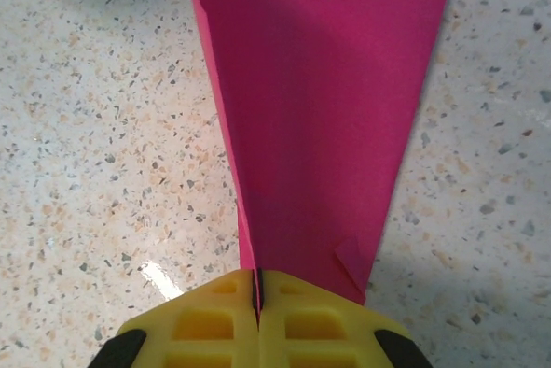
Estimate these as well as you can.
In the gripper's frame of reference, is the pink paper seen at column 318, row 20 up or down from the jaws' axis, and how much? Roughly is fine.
Around 6 centimeters up, I think.

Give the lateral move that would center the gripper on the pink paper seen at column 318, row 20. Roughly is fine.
2 centimeters to the right, more or less.

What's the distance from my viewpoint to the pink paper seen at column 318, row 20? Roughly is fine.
The pink paper seen at column 318, row 20 sits about 12 centimeters away.

